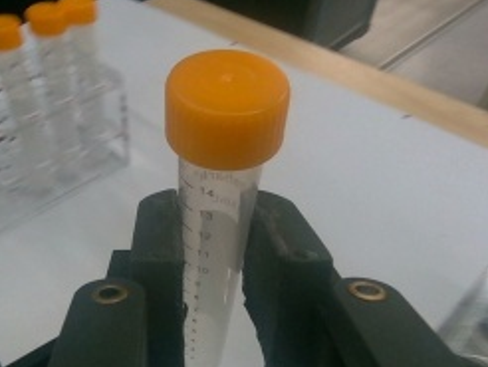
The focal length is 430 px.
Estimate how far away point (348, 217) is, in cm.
30.1
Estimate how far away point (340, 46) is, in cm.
179.6
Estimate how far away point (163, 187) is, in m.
0.32
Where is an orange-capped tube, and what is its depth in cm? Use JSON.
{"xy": [227, 88], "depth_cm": 6.5}
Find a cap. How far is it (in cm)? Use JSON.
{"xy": [44, 14], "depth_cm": 23.0}
